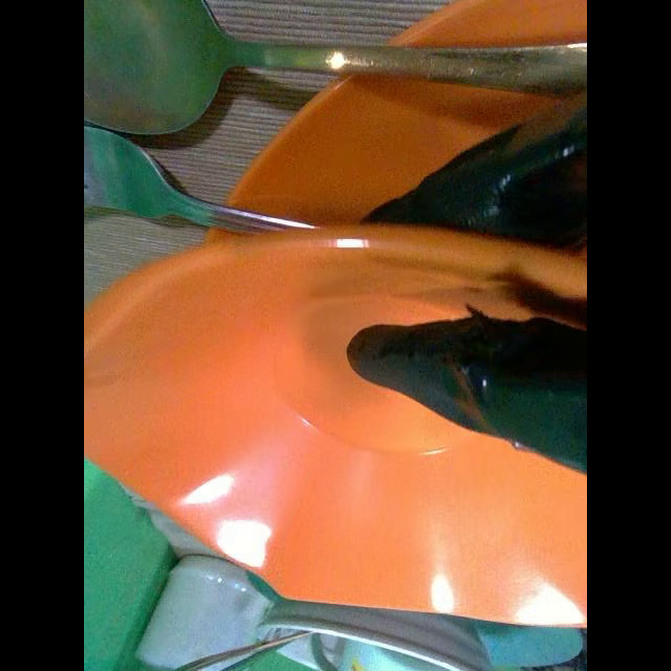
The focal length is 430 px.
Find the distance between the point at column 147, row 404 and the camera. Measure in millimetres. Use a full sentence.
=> Measured from the camera, the point at column 147, row 404 is 133 millimetres away.
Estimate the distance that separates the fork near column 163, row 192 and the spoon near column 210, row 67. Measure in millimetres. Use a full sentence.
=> The distance of the fork near column 163, row 192 from the spoon near column 210, row 67 is about 37 millimetres.
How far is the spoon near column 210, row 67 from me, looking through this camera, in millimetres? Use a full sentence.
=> As far as I can tell, the spoon near column 210, row 67 is 101 millimetres from the camera.
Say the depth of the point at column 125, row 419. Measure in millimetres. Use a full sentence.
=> The point at column 125, row 419 has a depth from the camera of 132 millimetres.
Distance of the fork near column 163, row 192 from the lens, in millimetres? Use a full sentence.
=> The depth of the fork near column 163, row 192 is 122 millimetres.
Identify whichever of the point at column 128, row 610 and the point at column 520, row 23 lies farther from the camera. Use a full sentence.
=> Checking the point at column 128, row 610 against the point at column 520, row 23, the farther from the camera turns out to be the point at column 128, row 610.
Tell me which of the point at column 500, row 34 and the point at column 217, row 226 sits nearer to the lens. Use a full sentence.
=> Between the point at column 500, row 34 and the point at column 217, row 226, the one closer to the camera is the point at column 500, row 34.
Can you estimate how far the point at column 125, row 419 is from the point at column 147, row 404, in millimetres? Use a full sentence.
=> The point at column 147, row 404 and the point at column 125, row 419 sit about 8 millimetres from each other.
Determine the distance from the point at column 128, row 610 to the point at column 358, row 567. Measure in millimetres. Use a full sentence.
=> Taking depth into account, the point at column 128, row 610 and the point at column 358, row 567 are 288 millimetres apart.
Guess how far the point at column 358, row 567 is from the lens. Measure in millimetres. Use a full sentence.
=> The distance from the camera to the point at column 358, row 567 is 195 millimetres.
